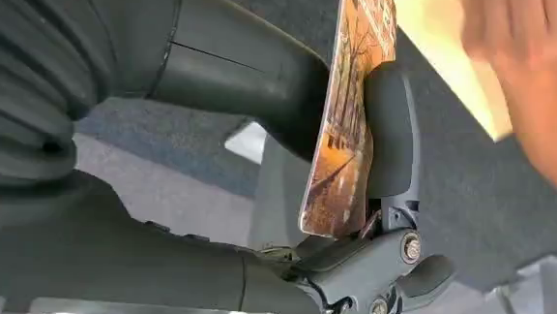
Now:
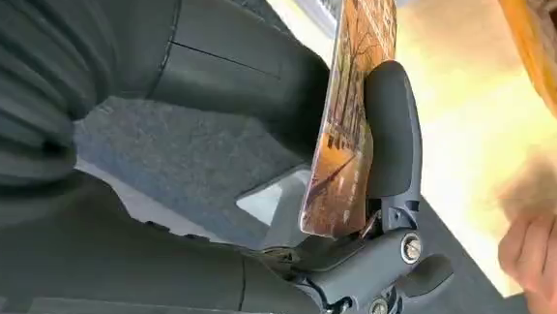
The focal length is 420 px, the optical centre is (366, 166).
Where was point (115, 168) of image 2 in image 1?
[91, 128]
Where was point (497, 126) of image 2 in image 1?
out of view
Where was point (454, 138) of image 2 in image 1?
out of view
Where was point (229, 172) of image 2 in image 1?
[209, 114]
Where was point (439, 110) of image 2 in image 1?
out of view
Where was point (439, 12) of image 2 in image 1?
out of view
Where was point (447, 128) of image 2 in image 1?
out of view
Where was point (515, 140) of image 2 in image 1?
out of view
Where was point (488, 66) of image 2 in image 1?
out of view
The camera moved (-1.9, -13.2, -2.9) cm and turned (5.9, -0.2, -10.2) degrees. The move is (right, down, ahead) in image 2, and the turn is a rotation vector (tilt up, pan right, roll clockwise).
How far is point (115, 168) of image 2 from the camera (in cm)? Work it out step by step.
Same point in image 1: (91, 128)
Lens distortion: small
With the camera's turn undone = (91, 128) rotated by (-5.9, 0.2, 10.2) degrees = (103, 124)
Disparity in y = 124 - 168 = -44 px
Pixels from centre = 124 - 166 = -42 px
Depth = (focal length * move down - pixels from centre * move ahead) / disparity = (420 * (-13.2) - (-42) * (-2.9)) / (-44) = (-5544 - 121.8) / (-44) = -5665.8 / (-44) = 128.8 cm
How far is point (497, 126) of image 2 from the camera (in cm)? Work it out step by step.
Same point in image 1: out of view, so can't triangulate
Depth: about 33.8 cm
